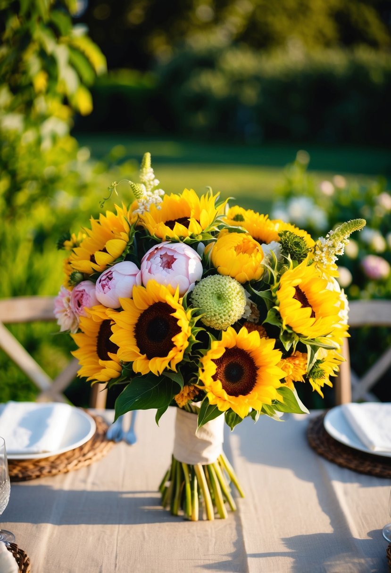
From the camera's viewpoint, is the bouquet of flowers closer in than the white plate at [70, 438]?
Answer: Yep.
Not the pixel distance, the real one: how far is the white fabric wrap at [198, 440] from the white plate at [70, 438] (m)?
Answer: 0.247 meters.
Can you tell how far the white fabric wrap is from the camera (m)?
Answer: 1.164 meters.
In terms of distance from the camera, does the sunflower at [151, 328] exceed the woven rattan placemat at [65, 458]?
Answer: Nope.
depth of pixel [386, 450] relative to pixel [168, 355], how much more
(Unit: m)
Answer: 0.274 meters.
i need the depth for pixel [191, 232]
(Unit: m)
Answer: 1.074 meters.
